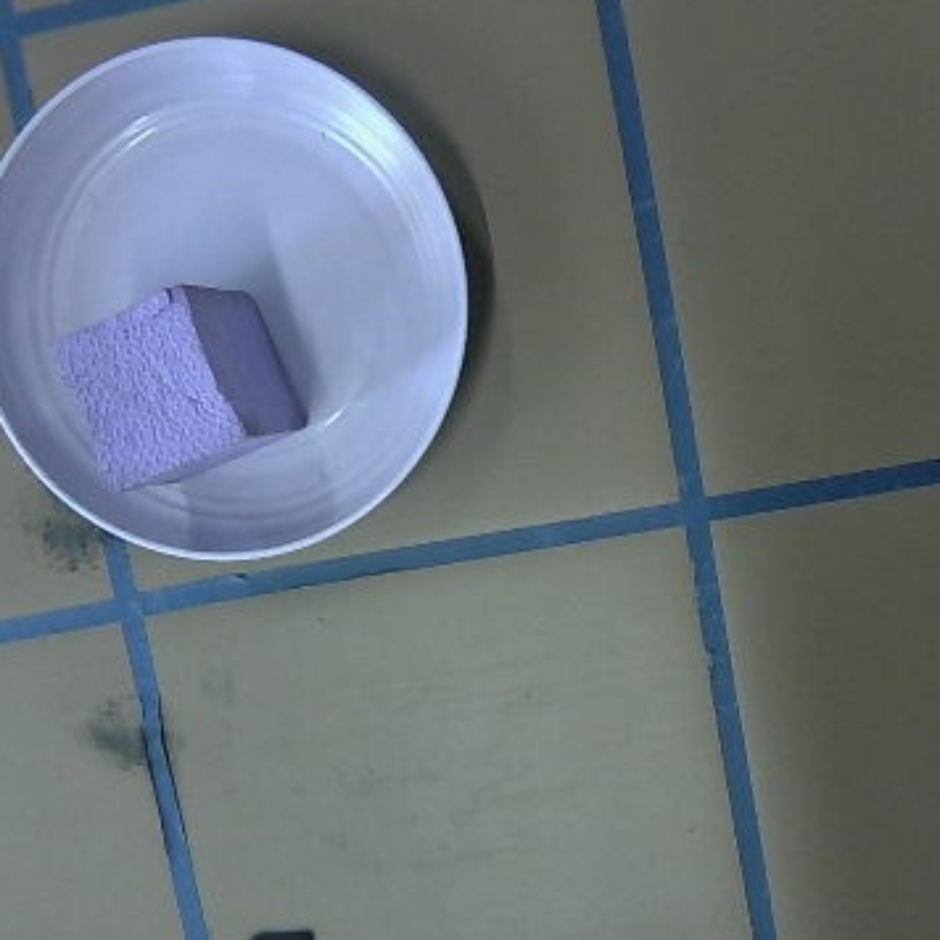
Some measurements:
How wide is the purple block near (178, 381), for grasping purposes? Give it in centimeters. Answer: 8 cm
